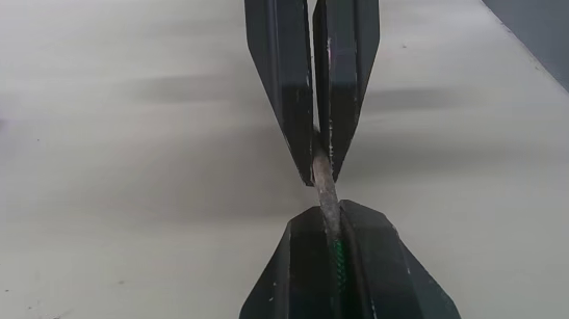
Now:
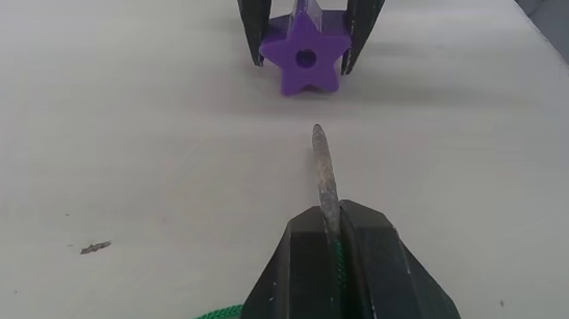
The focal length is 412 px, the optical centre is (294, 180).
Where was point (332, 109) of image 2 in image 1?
hidden
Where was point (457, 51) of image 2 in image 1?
[432, 66]
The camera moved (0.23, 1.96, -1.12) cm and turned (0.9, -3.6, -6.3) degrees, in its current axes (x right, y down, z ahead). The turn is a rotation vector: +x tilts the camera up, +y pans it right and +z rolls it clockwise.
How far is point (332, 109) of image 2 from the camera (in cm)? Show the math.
Same point in image 1: hidden, so can't triangulate
Depth by eye ≈ 15.7 cm
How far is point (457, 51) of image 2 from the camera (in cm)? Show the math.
Same point in image 1: (432, 66)
Lens distortion: small
Corrected for the turn = (432, 66) rotated by (-0.9, 3.6, 6.3) degrees = (472, 88)
Parallax in y = 88 − 51 = 37 px
Pixels from centre = 88 − 180 = -92 px
Depth = (focal length × move down − pixels from centre × move ahead) / parallax = (412 × 1.96 − (-92) × (-1.12)) / 37 = (807.52 − 103.04) / 37 = 704.48 / 37 = 19.0 cm
